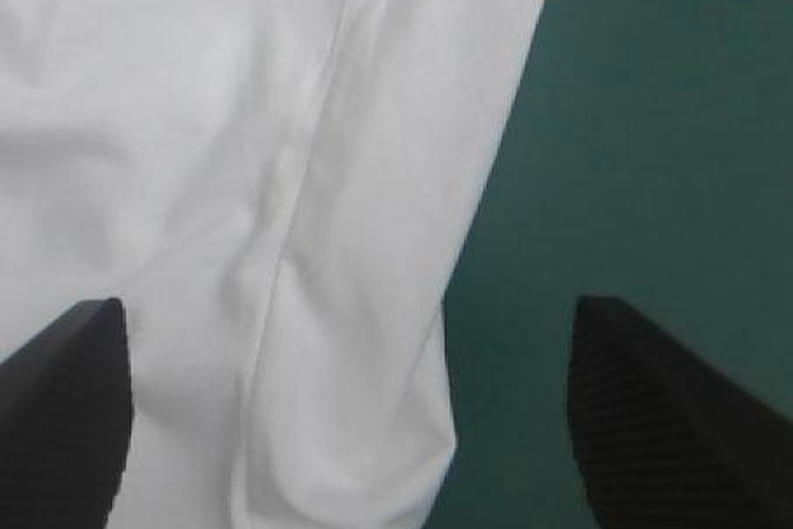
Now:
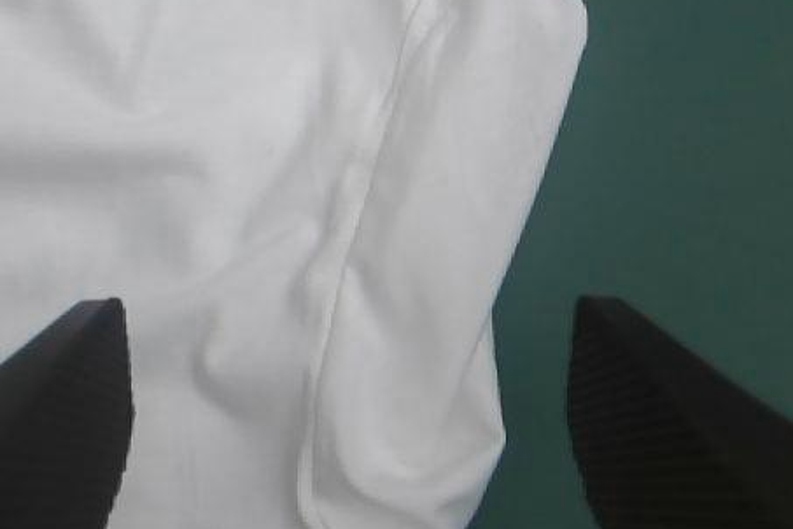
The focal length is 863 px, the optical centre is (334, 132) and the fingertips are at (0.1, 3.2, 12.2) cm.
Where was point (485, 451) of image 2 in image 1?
[435, 458]
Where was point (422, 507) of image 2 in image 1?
[366, 522]
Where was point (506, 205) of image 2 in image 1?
[456, 189]
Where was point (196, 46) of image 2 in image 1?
[111, 11]
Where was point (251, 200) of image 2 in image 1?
[176, 186]
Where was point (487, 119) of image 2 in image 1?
[434, 95]
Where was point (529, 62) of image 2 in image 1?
[480, 30]
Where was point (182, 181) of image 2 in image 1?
[99, 165]
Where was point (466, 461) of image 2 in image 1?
[414, 470]
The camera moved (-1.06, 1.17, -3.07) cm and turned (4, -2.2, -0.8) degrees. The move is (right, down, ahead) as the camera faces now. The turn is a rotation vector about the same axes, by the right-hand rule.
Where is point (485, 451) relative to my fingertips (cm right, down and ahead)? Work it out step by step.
In image 1: (435, 458)
Lens distortion: small
Without the rotation = (435, 458) rotated by (-4, 2.2, 0.8) degrees = (467, 532)
Disparity in y = 532 - 451 = 81 px
Pixels from centre = 532 - 132 = 400 px
Depth = (focal length · move down - pixels from centre · move ahead) / disparity = (863 · 1.17 - 400 · (-3.07)) / 81 = (1009.71 - (-1228)) / 81 = 2237.71 / 81 = 27.6 cm
Right of the camera = (x - centre x) · depth / focal length = (485 - 334) · 27.6 / 863 = 4.8 cm
Down from the camera = (y - centre y) · depth / focal length = (451 - 132) · 27.6 / 863 = 10.2 cm
Offset = (right, down, depth) - fingertips = (4.8, 10.2, 27.6) - (0.1, 3.2, 12.2) = (4.7, 7.0, 15.4) cm
Would the fingertips close on that exact spot? no
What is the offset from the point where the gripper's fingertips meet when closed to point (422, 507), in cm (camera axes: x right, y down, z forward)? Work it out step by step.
In image 1: (366, 522)
Lens distortion: small
Without the rotation = (366, 522) rotated by (-4, 2.2, 0.8) degrees = (395, 599)
Disparity in y = 599 - 507 = 92 px
Pixels from centre = 599 - 132 = 467 px
Depth = (focal length · move down - pixels from centre · move ahead) / disparity = (863 · 1.17 - 467 · (-3.07)) / 92 = (1009.71 - (-1433.69)) / 92 = 2443.4 / 92 = 26.6 cm
Right of the camera = (x - centre x) · depth / focal length = (422 - 334) · 26.6 / 863 = 2.7 cm
Down from the camera = (y - centre y) · depth / focal length = (507 - 132) · 26.6 / 863 = 11.6 cm
Offset = (right, down, depth) - fingertips = (2.7, 11.6, 26.6) - (0.1, 3.2, 12.2) = (2.6, 8.4, 14.4) cm
Would the fingertips close on that exact spot? no
